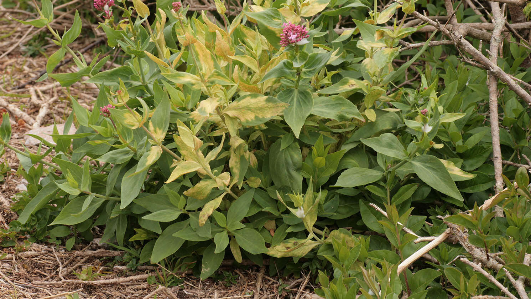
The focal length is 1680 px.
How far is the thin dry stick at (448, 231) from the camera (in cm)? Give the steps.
Edge pixels: (396, 270), (509, 189)
Physical span ≈ 18.6 cm
Span in pixels = √((509 − 396)² + (270 − 189)²) = 139 px
Depth = focal length × physical span / span in pixels = 1680 × 18.6 / 139 = 224.8 cm
